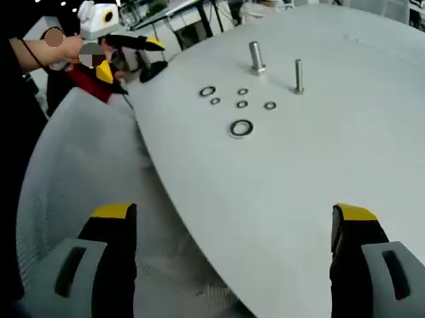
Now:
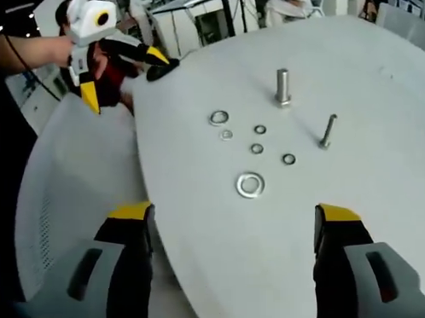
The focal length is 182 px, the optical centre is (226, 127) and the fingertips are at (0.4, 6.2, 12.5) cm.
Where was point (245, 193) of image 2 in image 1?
[237, 135]
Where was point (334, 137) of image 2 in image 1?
[306, 85]
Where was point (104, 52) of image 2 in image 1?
[109, 47]
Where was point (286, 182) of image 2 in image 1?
[270, 122]
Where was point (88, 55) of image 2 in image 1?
[96, 47]
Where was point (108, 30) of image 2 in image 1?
[113, 26]
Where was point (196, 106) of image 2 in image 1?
[187, 89]
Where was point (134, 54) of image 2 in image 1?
[135, 44]
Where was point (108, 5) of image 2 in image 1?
[111, 6]
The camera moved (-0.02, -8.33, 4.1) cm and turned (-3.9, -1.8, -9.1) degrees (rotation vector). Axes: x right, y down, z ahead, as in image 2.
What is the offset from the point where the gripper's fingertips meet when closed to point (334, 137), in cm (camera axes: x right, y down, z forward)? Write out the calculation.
Same point in image 1: (306, 85)
Lens distortion: too large to triangulate
Estimated depth ≈ 23.5 cm
Right of the camera ≈ 16.0 cm
Down from the camera ≈ 1.5 cm
Offset = (right, down, depth) - fingertips = (16.0, 1.5, 23.5) - (0.4, 6.2, 12.5) = (15.6, -4.7, 11.0) cm
Between the fingers? no
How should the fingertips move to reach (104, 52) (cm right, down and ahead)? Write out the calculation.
Same point in image 1: (109, 47)
Lens distortion: too large to triangulate
Estimated depth ≈ 19.9 cm
Right of the camera ≈ -17.4 cm
Down from the camera ≈ -10.7 cm
Offset = (right, down, depth) - fingertips = (-17.4, -10.7, 19.9) - (0.4, 6.2, 12.5) = (-17.8, -16.9, 7.4) cm
Between the fingers? no
